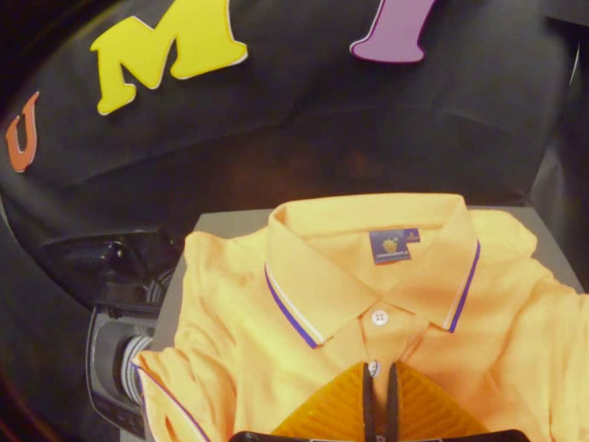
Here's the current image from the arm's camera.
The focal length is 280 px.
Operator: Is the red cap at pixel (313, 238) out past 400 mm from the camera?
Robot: This image doesn't seem to have a red cap in it.
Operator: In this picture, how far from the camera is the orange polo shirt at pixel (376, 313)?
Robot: 165 mm
